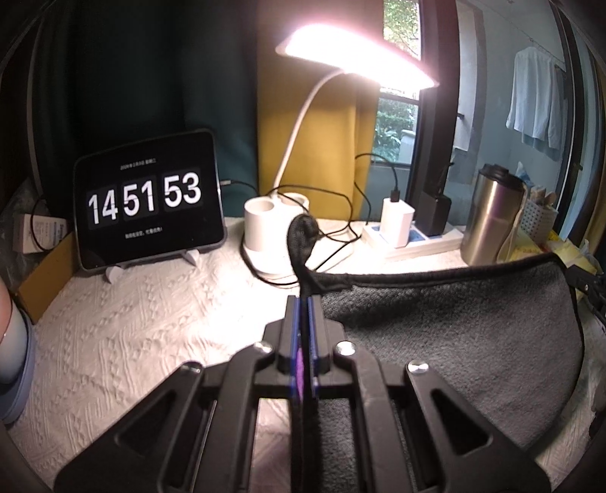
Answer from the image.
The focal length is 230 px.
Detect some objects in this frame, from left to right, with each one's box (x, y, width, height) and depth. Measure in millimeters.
1. black tablet: [73, 130, 153, 141]; 280 mm
2. white tablet stand: [105, 249, 95, 35]; 253 mm
3. white desk lamp: [244, 24, 193, 255]; 296 mm
4. yellow curtain: [257, 0, 126, 219]; 275 mm
5. white power strip: [362, 223, 101, 39]; 326 mm
6. white charger: [380, 198, 35, 50]; 294 mm
7. black power adapter: [415, 191, 36, 46]; 319 mm

